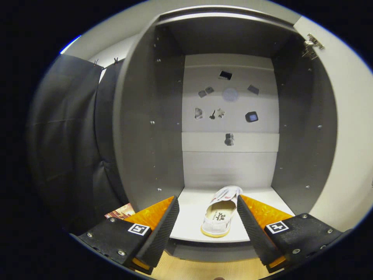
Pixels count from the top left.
[INFO] the back wall at pixel x=230, y=117 depth (cm): 40.8
[INFO] pixel x=129, y=74 depth (cm): 16.9
[INFO] pixel x=150, y=84 depth (cm): 23.4
